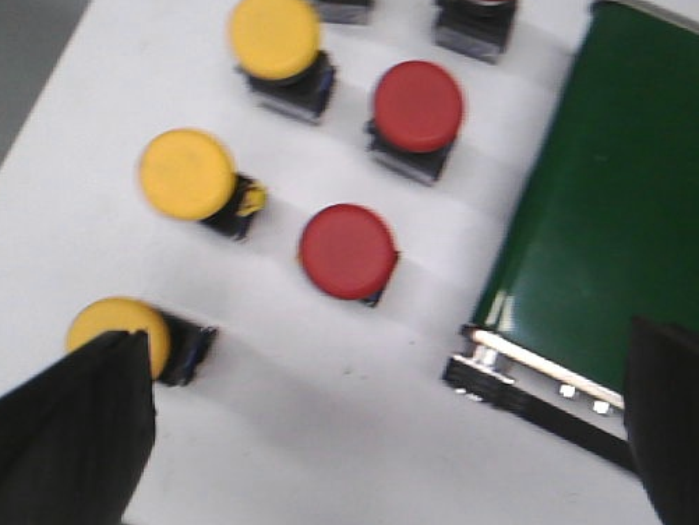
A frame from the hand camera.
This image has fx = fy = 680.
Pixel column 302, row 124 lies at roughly 35 cm from the camera.
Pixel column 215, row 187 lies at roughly 27 cm from the camera.
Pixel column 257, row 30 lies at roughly 27 cm from the camera.
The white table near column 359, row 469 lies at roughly 33 cm from the camera.
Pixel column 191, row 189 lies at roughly 27 cm from the camera.
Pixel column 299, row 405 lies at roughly 33 cm from the camera.
